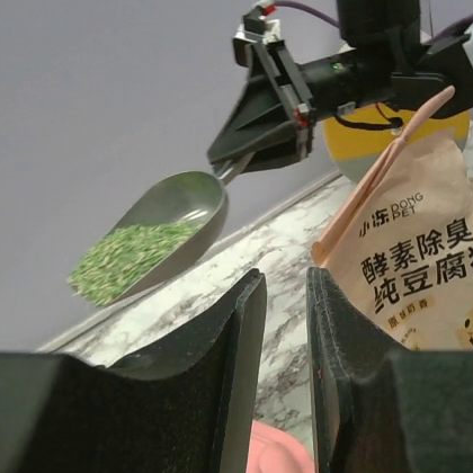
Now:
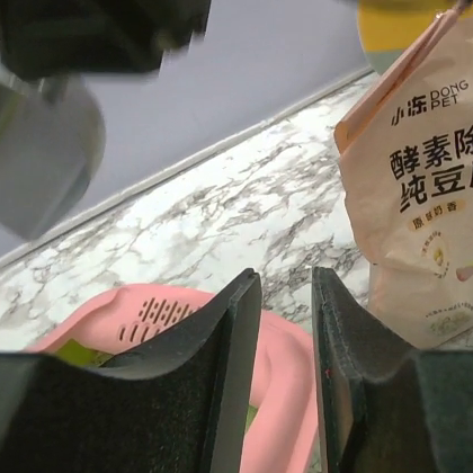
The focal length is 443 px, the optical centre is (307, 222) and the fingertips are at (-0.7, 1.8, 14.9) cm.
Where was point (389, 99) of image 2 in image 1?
[355, 216]
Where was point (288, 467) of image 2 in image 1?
out of view
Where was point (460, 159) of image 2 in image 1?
[424, 260]
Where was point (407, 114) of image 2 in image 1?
[372, 225]
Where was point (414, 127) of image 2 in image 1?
[380, 237]
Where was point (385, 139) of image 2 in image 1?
[356, 249]
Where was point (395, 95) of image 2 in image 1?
[361, 211]
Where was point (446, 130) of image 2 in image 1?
[409, 236]
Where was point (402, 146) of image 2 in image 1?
[371, 254]
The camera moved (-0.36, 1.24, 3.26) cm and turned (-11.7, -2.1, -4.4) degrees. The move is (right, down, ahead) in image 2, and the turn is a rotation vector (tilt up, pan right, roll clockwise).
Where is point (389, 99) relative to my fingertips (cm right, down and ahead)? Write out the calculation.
Match in image 1: (355, 216)
Lens distortion: small
With the camera's turn undone = (355, 216) rotated by (11.7, 2.1, 4.4) degrees = (377, 128)
Shift in y = 128 − 99 = 29 px
Pixels from centre = 128 − 222 = -94 px
Depth = (focal length × move down − pixels from centre × move ahead) / shift = (443 × 1.24 − (-94) × 3.26) / 29 = (549.32 − (-306.44)) / 29 = 855.76 / 29 = 29.5 cm
Right of the camera = (x − centre x) × depth / focal length = (389 − 307) × 29.5 / 443 = 5.5 cm
Down from the camera = (y − centre y) × depth / focal length = (99 − 222) × 29.5 / 443 = -8.2 cm
Offset = (right, down, depth) − fingertips = (5.5, -8.2, 29.5) − (-0.7, 1.8, 14.9) = (6.2, -10.0, 14.6) cm
Would closing now pinch that exact spot? no
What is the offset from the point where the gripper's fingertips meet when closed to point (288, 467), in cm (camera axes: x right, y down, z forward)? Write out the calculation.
Match in image 1: out of view, so can't triangulate
Depth ≈ 30.1 cm
Right of the camera ≈ -1.3 cm
Down from the camera ≈ 16.9 cm
Offset = (right, down, depth) − fingertips = (-1.3, 16.9, 30.1) − (-0.7, 1.8, 14.9) = (-0.6, 15.1, 15.2) cm
Would closing now pinch that exact spot? no
